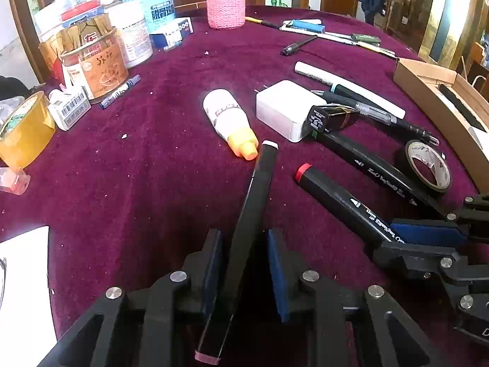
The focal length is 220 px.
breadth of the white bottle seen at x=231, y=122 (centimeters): 2.6
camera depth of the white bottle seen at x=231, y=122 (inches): 6.3
